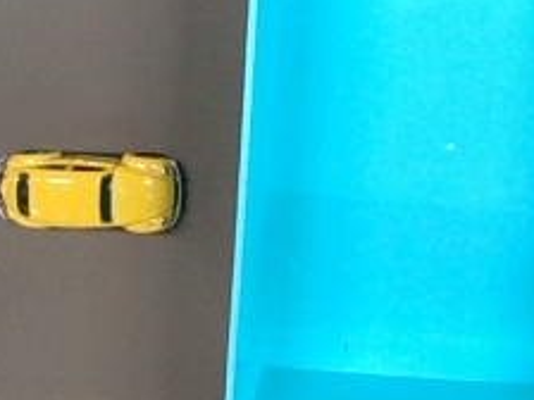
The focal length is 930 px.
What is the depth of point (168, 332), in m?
0.59
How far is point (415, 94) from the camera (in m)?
0.57
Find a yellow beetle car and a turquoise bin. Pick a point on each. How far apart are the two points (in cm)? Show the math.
Yellow beetle car: pixel (46, 189), depth ≈ 54.3 cm
Turquoise bin: pixel (487, 46), depth ≈ 56.1 cm
Offset in the image plane ≈ 27.7 cm
Depth offset = 56.1 − 54.3 = 1.8 cm
Straight-line distance = √(offset in the image plane² + depth offset²) = √(27.7² + 1.8²) = 27.8 cm
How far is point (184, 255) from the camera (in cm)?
58.5
